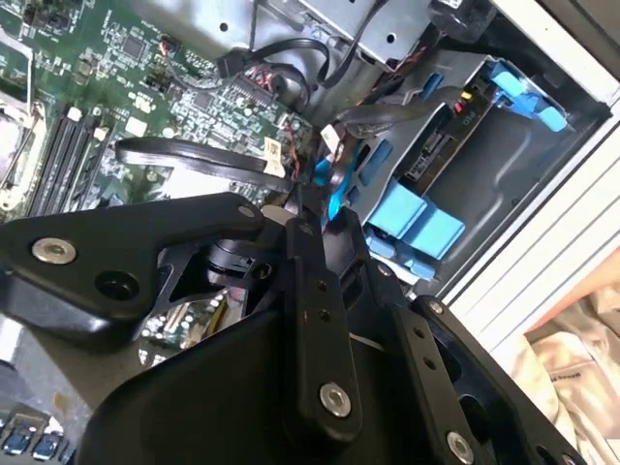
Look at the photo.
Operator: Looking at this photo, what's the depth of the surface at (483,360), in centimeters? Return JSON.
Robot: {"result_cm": 9.8}
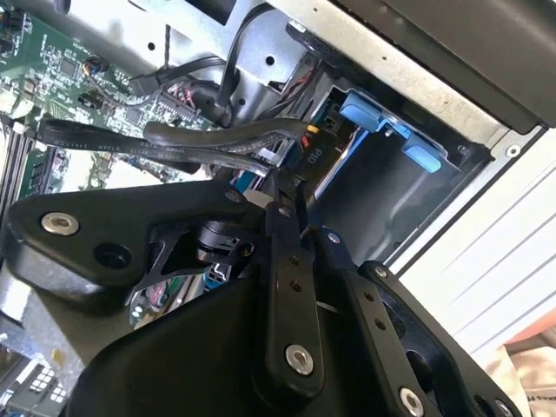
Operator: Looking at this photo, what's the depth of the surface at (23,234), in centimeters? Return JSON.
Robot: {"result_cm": 6.3}
